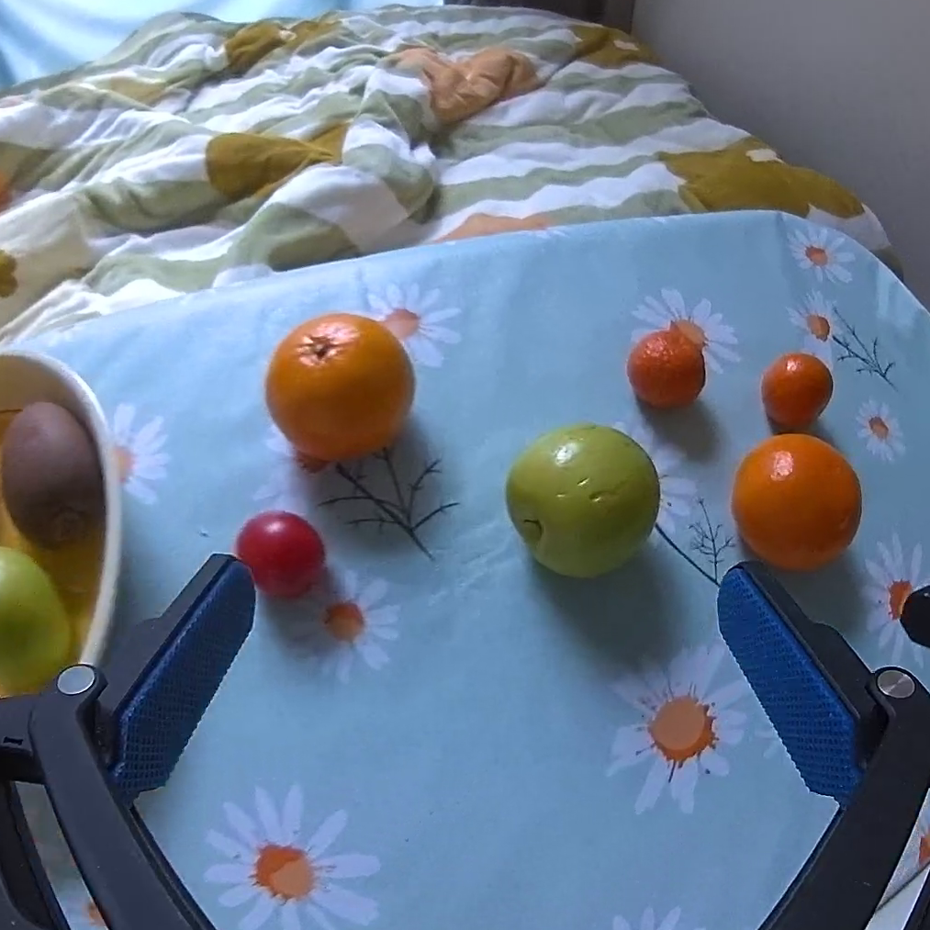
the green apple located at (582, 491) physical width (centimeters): 5.2
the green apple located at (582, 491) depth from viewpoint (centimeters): 17.6
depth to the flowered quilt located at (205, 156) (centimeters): 55.6
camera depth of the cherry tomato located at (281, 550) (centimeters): 18.1
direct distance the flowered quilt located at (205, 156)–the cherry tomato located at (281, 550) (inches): 22.3
